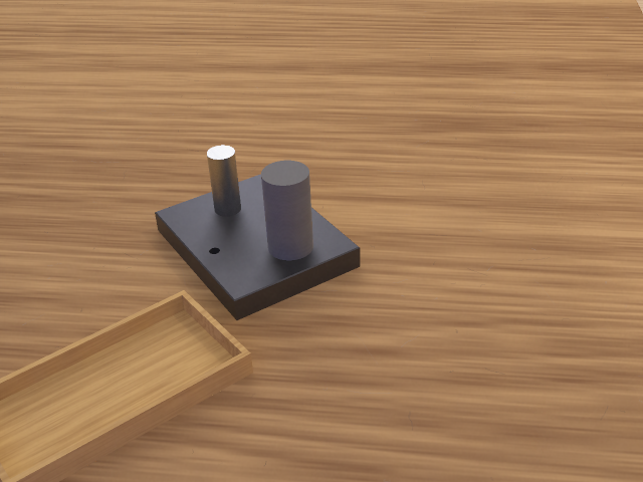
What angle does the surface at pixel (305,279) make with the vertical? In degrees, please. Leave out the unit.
0
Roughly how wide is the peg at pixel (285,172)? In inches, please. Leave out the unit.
0.8
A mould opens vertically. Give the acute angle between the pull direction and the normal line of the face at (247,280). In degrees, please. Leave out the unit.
0
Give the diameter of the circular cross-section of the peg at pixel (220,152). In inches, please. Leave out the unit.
0.5
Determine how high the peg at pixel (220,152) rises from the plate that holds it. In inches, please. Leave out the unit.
1.2
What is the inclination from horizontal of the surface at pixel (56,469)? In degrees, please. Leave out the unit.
90
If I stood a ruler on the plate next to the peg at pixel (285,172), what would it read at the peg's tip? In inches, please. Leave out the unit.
1.5
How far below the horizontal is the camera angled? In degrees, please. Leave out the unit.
36
